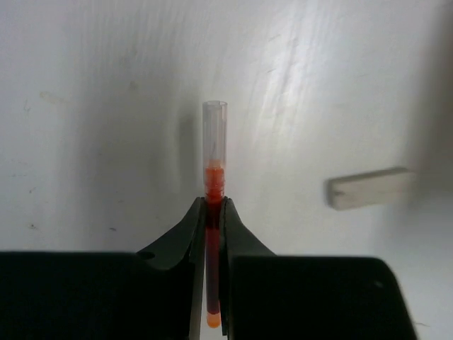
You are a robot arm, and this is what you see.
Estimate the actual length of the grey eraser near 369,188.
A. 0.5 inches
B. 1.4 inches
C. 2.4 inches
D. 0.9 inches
C
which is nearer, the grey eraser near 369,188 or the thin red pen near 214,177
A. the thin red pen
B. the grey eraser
A
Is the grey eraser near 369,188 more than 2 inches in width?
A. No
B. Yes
A
